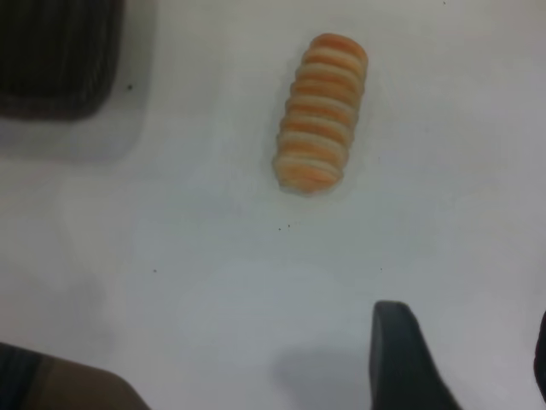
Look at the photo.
Prompt: Estimate the bread located at column 320, row 125's real width, not how big it looks in the image. Tell me briefly.
Response: It measures about 0.063 metres.

Prompt: The bread located at column 320, row 125 — real length? Tell me briefly.
Response: It's about 0.142 metres long.

